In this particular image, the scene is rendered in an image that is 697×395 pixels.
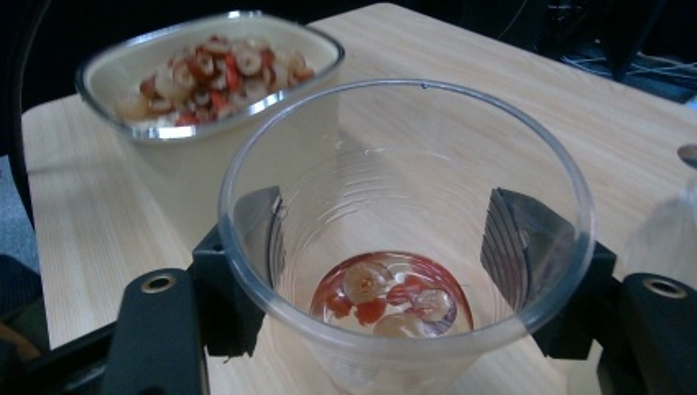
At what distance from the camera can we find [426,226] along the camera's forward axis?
0.157 metres

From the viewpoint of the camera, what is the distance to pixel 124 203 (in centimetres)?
31.4

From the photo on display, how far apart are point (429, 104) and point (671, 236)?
0.897 ft

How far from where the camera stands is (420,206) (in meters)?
0.153

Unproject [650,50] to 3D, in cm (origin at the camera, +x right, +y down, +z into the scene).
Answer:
(137.0, -66.6, 161.0)

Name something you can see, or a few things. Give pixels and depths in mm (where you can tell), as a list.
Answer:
- bowl [124,74]: 243 mm
- clear plastic cup [406,239]

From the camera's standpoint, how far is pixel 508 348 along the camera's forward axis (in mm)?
213

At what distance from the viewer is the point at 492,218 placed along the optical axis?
117 millimetres

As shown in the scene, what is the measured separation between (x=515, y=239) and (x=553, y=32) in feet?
6.246

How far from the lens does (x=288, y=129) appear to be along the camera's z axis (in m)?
0.098

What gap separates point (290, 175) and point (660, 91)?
80.83 inches

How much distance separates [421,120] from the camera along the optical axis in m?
0.119

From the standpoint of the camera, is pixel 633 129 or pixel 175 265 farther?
pixel 633 129

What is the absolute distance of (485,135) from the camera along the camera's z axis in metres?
0.103

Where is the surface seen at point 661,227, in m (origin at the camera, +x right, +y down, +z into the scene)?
(0.241, 0.024, 0.272)

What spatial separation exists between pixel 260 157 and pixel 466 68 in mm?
452

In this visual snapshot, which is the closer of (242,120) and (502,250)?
(502,250)

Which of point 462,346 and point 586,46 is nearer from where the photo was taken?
point 462,346
